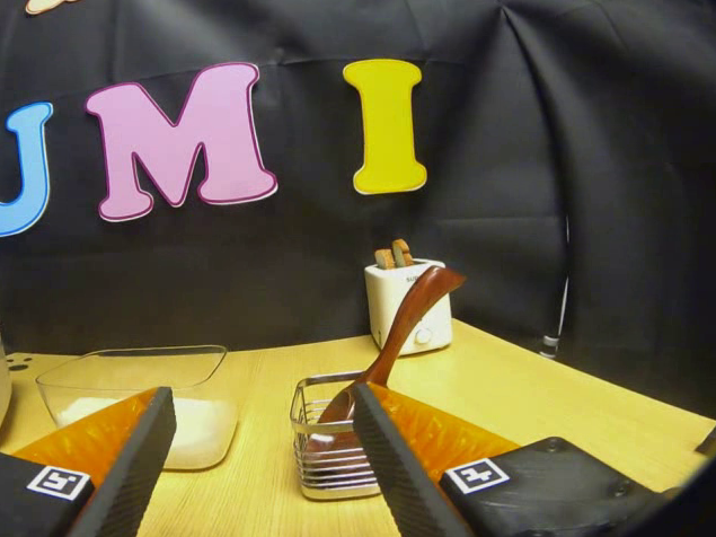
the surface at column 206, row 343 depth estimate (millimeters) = 733
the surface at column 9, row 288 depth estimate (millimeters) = 527
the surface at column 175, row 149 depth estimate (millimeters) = 575
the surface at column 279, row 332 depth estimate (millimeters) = 769
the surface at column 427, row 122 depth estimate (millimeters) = 685
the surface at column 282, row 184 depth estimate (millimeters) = 655
